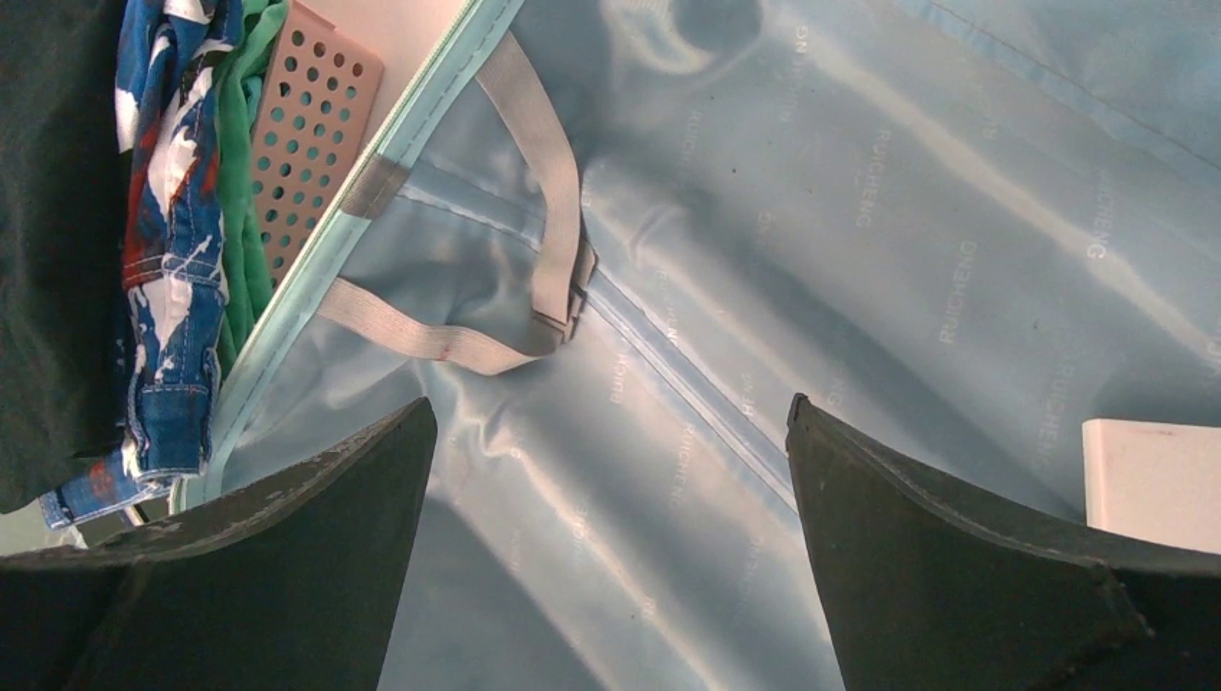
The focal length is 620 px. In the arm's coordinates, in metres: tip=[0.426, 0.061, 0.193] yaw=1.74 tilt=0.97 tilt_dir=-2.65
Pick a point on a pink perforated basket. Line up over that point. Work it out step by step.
Pink perforated basket: at (310, 117)
Where the gripper would land: (753, 382)
Offset right in the image ≈ -0.263 m
Offset up in the image ≈ 0.157 m
Image right, in the arm's axes = (cos(yaw), sin(yaw)) = (cos(1.74), sin(1.74)) = (-0.168, 0.986)
Image up, in the arm's axes = (-sin(yaw), cos(yaw)) = (-0.986, -0.168)
Move = offset right × image right + offset up × image up = -0.263 × (-0.168, 0.986) + 0.157 × (-0.986, -0.168) = (-0.111, -0.286) m
Goal = tip + move = (0.426, 0.061) + (-0.111, -0.286) = (0.315, -0.225) m
Length of the move = √((-0.111)² + (-0.286)²) = 0.307 m
Already lined up (within 0.02 m)? 0.307 ≥ 0.02, so no
